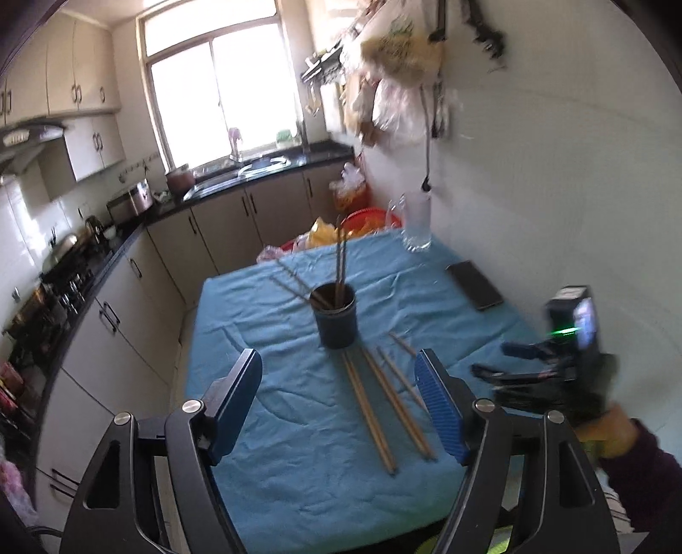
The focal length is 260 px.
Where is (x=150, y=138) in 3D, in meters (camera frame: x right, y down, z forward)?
(-1.473, -1.140, 1.411)

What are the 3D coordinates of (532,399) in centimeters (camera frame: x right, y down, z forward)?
(18.1, 10.8, 17.8)

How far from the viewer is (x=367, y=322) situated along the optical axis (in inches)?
20.72

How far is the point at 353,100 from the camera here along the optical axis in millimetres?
961

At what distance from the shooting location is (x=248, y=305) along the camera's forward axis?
2.007ft

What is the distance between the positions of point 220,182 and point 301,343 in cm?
151.2

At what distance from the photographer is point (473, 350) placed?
0.427 metres

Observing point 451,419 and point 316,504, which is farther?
point 316,504

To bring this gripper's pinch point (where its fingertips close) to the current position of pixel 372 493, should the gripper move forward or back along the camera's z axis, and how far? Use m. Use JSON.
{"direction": "forward", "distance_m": 0.135}

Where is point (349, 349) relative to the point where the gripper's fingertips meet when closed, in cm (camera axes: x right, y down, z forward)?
(2.0, 8.6, 34.8)

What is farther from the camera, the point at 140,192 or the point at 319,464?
the point at 140,192

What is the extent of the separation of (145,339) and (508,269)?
160.3 centimetres

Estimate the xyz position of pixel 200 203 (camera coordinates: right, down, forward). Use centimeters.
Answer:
(-85.5, -49.6, 139.7)

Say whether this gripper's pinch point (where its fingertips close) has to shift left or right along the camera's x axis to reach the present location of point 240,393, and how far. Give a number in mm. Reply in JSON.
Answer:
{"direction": "left", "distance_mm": 41}

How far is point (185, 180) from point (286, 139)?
85.7cm

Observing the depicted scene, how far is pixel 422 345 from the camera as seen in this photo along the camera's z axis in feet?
1.505

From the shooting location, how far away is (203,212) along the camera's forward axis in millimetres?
1436

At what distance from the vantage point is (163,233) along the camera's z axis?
1.406 m

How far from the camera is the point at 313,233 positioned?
41.79 inches

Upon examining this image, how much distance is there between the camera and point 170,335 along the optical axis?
139.7 cm

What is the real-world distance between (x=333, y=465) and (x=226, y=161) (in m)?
2.170

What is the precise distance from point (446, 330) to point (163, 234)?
1.697 meters

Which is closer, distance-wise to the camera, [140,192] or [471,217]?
[471,217]

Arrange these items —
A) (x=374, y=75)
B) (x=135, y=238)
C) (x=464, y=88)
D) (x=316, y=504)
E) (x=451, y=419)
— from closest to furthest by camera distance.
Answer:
1. (x=451, y=419)
2. (x=316, y=504)
3. (x=464, y=88)
4. (x=374, y=75)
5. (x=135, y=238)

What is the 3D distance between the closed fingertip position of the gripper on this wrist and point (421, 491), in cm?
29.3

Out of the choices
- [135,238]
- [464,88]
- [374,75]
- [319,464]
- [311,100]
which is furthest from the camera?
[311,100]

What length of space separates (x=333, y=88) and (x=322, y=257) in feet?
4.240
